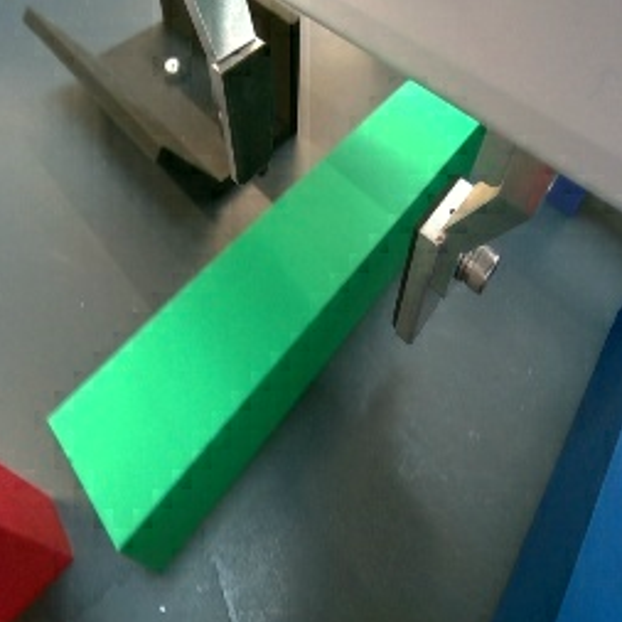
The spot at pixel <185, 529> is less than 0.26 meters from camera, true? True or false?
True.

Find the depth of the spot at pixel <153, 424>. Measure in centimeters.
10.6 centimeters.

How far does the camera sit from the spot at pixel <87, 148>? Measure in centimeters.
20.6 centimeters.

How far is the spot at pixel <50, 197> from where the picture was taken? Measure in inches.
7.4 inches.

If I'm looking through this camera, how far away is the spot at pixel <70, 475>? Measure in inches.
5.3 inches.

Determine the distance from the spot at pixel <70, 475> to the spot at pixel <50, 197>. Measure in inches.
4.4 inches.

